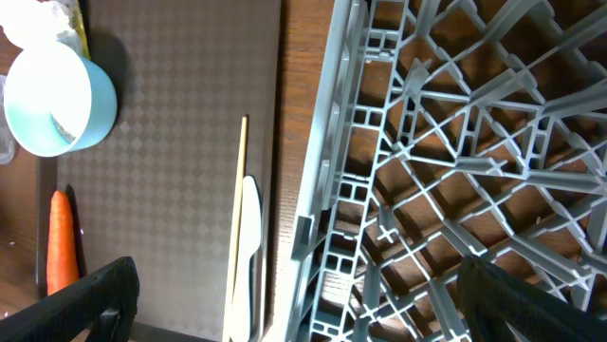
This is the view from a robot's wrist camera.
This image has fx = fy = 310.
How far ahead of the fingertips, in the direction they point, is the orange carrot? Measure in inches. Round it. 8
The orange carrot on the left side of the tool? Yes.
